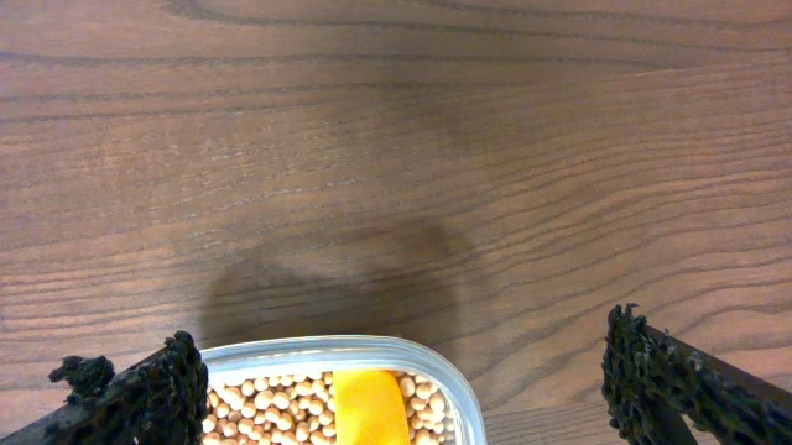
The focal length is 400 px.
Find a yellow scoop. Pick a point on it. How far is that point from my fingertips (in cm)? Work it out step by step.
Where the fingertips would meet: at (391, 367), depth ≈ 9.5 cm
Yellow scoop: at (369, 408), depth ≈ 16.6 cm
Ahead = object depth - fingertip depth = 16.6 - 9.5 = 7.1 cm
Right of the fingertips ≈ -0.9 cm
Down from the fingertips ≈ 4.3 cm
Straight-line distance = √(ahead² + right² + down²) = √(7.1² + (-0.9)² + 4.3²) = 8.3 cm
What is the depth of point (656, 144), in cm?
23.8
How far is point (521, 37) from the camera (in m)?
0.234
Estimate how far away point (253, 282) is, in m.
0.225
